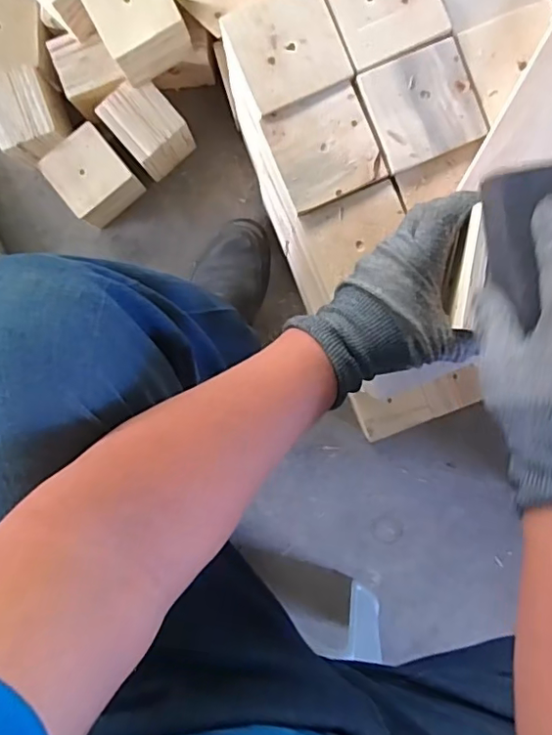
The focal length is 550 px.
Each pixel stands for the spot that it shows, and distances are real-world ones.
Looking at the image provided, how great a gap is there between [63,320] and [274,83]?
0.996 feet

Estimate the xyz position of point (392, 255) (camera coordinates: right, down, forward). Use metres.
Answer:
(0.087, -0.084, 0.409)

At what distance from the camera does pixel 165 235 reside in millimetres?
781

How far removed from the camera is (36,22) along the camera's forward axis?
0.711 metres

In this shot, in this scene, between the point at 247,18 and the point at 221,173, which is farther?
the point at 221,173

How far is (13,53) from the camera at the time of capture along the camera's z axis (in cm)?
73.5

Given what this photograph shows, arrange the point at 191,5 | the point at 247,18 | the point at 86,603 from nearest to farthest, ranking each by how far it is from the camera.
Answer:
the point at 86,603 < the point at 247,18 < the point at 191,5

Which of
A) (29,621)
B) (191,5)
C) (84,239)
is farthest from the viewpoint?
(84,239)

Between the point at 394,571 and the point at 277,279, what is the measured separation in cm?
47.0

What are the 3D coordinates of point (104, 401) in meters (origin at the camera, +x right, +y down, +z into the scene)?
(-0.100, 0.020, 0.320)

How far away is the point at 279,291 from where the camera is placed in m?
0.796

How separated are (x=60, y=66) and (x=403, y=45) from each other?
45.8 cm

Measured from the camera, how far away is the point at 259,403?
337 mm

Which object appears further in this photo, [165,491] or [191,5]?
[191,5]

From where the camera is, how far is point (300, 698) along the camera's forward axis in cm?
38.2

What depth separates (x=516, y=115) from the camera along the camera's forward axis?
0.469 meters

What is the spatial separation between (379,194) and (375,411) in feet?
1.062

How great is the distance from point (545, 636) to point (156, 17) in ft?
2.275

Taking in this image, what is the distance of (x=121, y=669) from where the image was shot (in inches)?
10.36

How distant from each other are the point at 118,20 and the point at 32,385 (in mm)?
517

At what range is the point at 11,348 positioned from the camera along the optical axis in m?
0.292

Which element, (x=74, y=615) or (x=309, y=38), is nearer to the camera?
(x=74, y=615)

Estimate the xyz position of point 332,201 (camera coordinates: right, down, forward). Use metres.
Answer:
(0.050, -0.148, 0.490)
